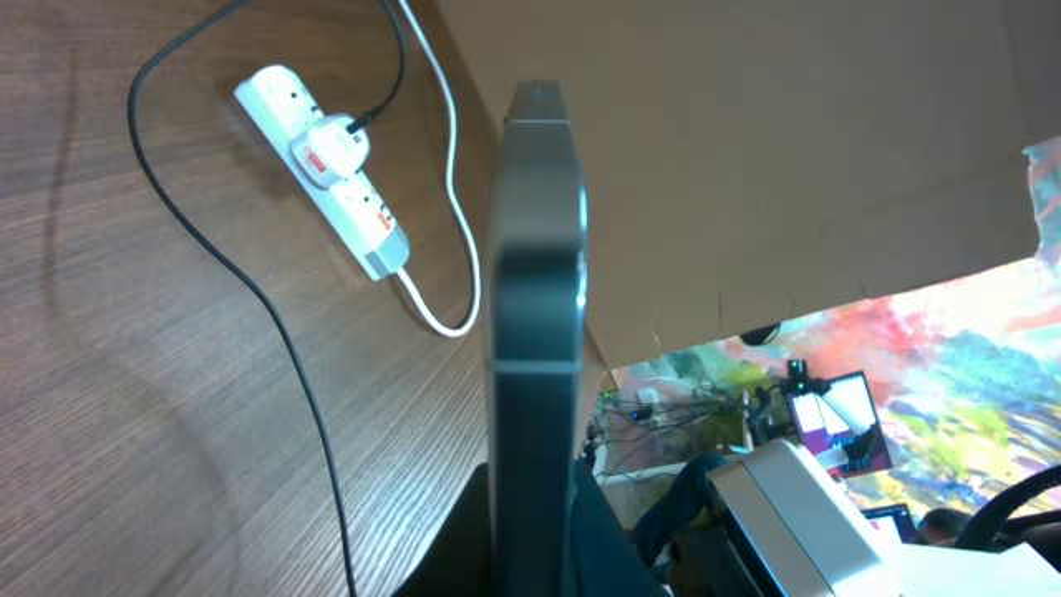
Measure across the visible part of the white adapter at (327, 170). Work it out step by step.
Physical size ≈ 7.1 cm
Edges: (303, 188), (367, 141)
Size in pixels = √((367 − 303)² + (188 − 141)²) = 79 px
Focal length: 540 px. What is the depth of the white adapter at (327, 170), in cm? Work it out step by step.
Depth = focal length × physical size / size in pixels = 540 × 7.1 / 79 = 48.5 cm
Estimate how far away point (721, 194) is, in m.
0.801
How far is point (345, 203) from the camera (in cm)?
48.8
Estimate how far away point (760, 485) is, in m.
0.134
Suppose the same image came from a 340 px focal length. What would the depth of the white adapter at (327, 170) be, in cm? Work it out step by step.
Depth = focal length × physical size / size in pixels = 340 × 7.1 / 79 = 30.6 cm
